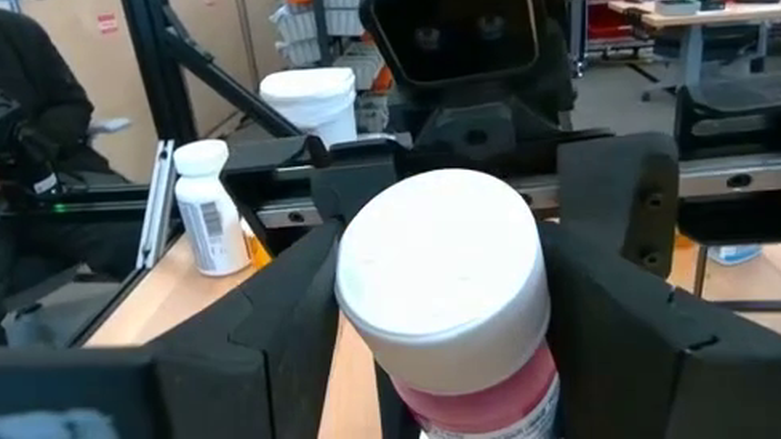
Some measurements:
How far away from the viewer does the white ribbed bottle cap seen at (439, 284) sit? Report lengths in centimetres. 8.5 centimetres.
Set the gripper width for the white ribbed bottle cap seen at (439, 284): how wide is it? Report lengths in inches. 1.4 inches.
